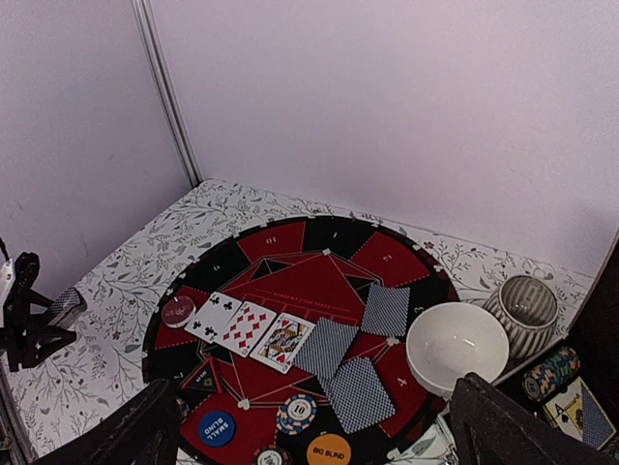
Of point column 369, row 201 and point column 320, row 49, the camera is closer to point column 320, row 49.
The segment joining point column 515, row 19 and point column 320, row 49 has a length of 12 in.
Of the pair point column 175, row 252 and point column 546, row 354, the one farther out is point column 175, row 252.
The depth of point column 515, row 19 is 12 in.
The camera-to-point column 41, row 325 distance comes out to 12 in.
